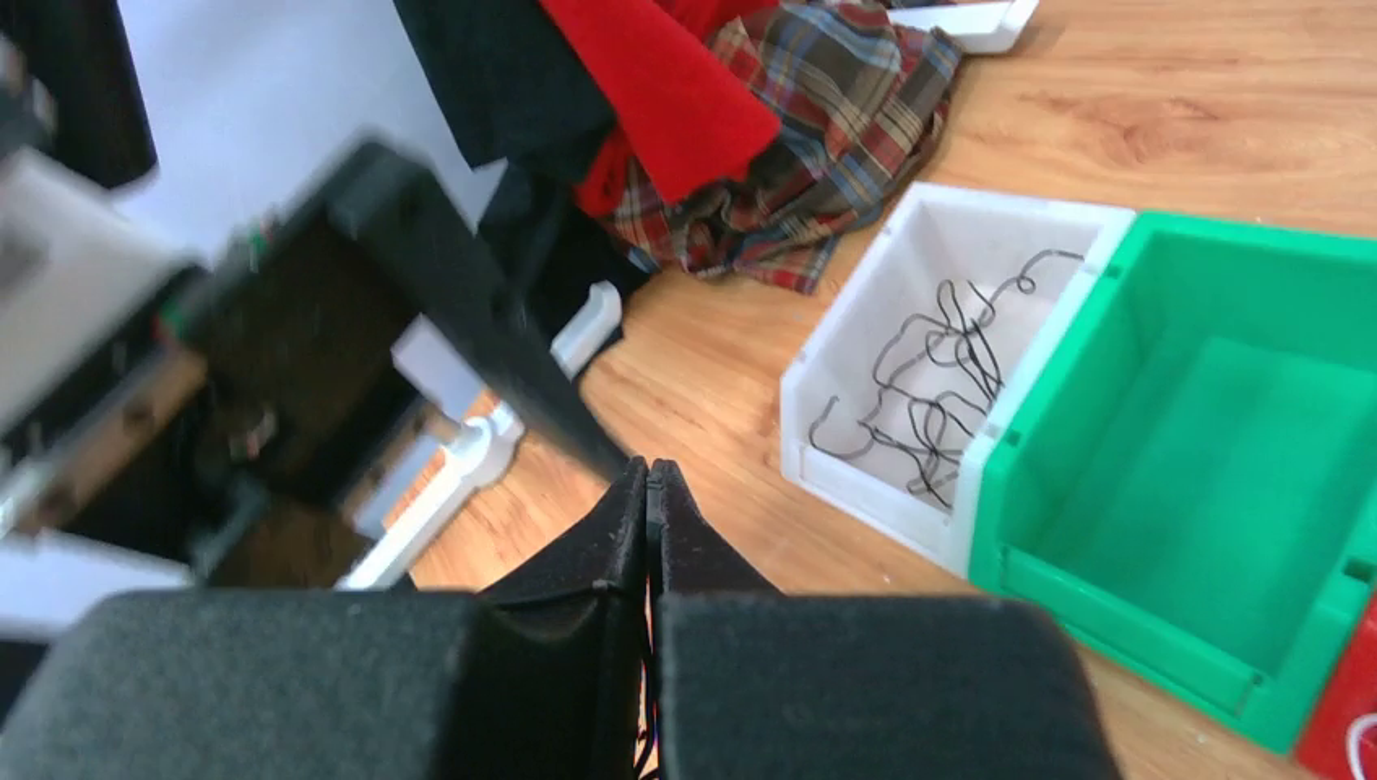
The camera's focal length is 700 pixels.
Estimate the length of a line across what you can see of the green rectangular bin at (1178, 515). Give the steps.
Real size ≈ 18.2 cm
Edge pixels: (1110, 655), (1345, 237)
Size in pixels = √((1345 - 1110)² + (655 - 237)²) = 480 px
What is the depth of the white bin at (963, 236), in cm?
36.4
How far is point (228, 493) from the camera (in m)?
0.168
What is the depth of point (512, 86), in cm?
36.3
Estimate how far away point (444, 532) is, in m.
0.619
